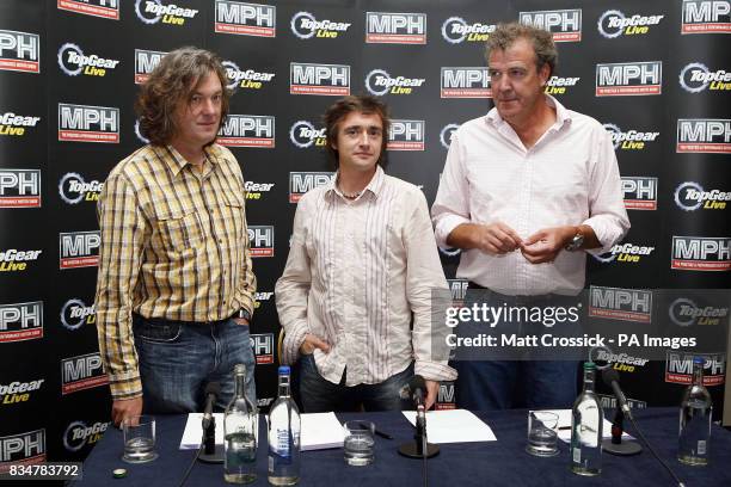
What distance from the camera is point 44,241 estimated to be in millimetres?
3209

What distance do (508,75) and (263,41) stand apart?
176 cm

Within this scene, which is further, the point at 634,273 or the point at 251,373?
the point at 634,273

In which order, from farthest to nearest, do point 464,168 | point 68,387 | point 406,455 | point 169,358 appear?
point 68,387 → point 464,168 → point 169,358 → point 406,455

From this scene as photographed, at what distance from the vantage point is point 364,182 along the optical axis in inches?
98.3

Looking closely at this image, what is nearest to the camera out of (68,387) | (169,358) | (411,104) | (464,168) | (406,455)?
(406,455)

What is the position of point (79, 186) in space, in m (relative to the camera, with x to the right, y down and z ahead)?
(-1.46, -0.29, 3.33)

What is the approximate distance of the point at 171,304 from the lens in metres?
2.15

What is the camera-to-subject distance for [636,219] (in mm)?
3797

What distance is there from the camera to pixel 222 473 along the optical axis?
5.32ft

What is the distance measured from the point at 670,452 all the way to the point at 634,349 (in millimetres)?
2423

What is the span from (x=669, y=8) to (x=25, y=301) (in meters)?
3.76

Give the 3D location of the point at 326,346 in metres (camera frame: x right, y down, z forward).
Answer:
(-0.14, 0.38, 2.41)

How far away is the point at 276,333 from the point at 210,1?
1.95m

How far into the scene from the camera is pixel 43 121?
317cm

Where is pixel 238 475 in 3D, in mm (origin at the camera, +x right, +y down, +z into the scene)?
(-307, 561, 1571)

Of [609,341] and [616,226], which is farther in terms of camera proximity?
[609,341]

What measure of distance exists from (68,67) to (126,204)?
1.59 metres

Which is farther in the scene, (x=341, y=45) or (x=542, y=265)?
(x=341, y=45)

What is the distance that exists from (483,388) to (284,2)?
2518 millimetres

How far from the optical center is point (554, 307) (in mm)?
2551

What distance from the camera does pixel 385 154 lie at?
104 inches

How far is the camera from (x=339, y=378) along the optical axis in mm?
2373
